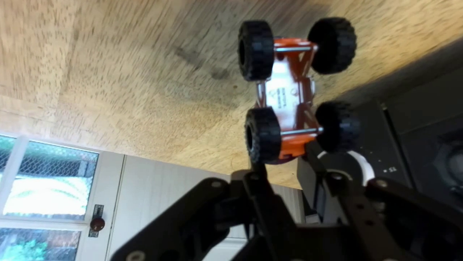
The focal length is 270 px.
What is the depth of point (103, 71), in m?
0.187
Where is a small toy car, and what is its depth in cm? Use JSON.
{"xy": [274, 113], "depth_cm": 12.3}
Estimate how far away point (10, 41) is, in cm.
16.2
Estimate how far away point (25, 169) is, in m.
1.156
